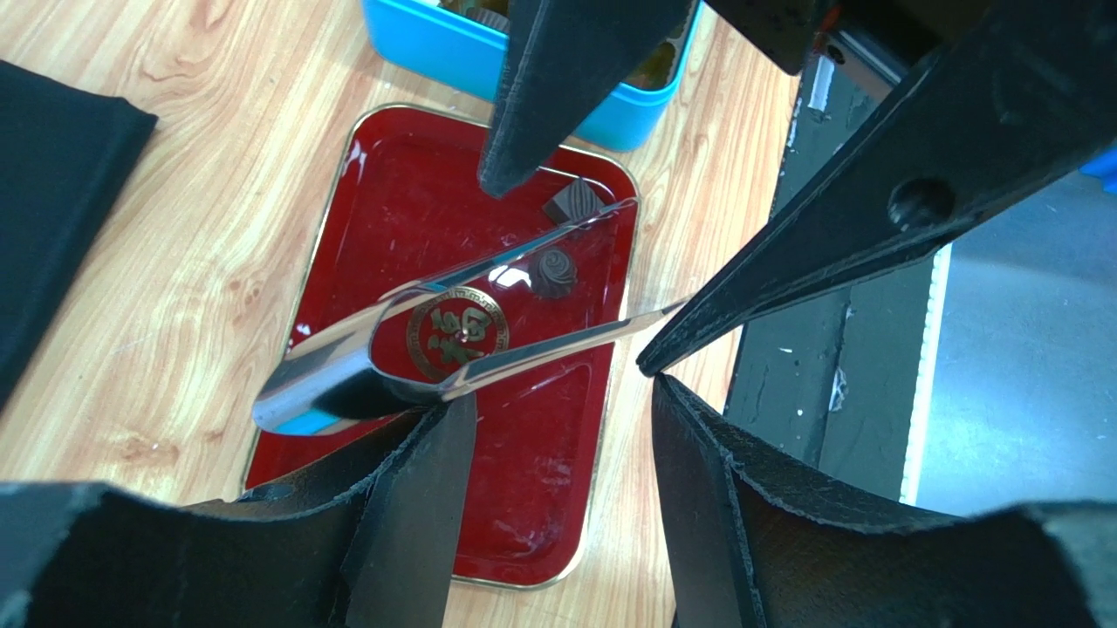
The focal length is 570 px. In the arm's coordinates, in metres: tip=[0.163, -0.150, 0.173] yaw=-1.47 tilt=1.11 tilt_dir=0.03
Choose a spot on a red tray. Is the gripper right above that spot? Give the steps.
Red tray: at (394, 196)
Where the gripper would land: (521, 421)
Offset right in the image ≈ -0.077 m
Offset up in the image ≈ 0.124 m
Image right, in the arm's axes = (cos(yaw), sin(yaw)) = (cos(-1.47), sin(-1.47)) = (0.101, -0.995)
Image up, in the arm's axes = (-sin(yaw), cos(yaw)) = (0.995, 0.101)
Move = offset right · image right + offset up · image up = -0.077 · (0.101, -0.995) + 0.124 · (0.995, 0.101) = (0.116, 0.089) m
Target = tip + move = (0.163, -0.150) + (0.116, 0.089) = (0.279, -0.061) m
Distance to move = √(0.116² + 0.089²) = 0.146 m
Lined up (within 0.02 m)? 0.146 ≥ 0.02, so no
